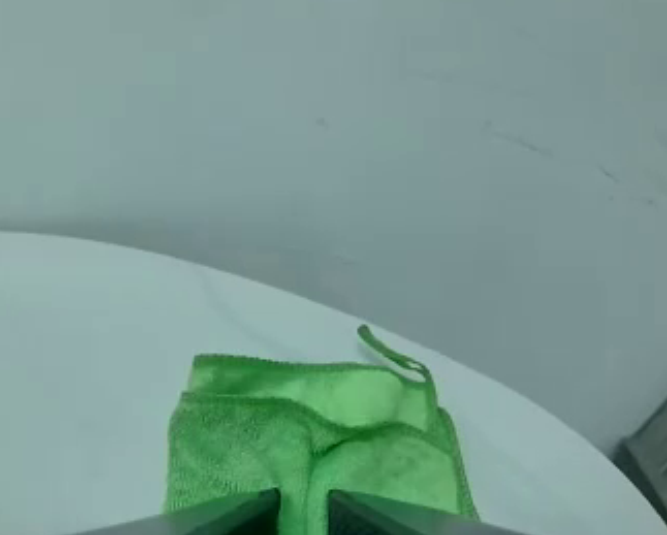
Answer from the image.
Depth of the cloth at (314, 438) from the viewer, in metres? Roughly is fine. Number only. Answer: 0.11
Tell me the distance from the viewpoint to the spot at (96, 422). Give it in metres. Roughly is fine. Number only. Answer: 0.11
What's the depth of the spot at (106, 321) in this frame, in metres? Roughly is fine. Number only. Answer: 0.17
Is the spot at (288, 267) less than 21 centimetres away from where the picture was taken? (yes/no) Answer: No.
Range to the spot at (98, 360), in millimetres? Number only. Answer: 143
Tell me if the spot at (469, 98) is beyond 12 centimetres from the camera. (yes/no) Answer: Yes.
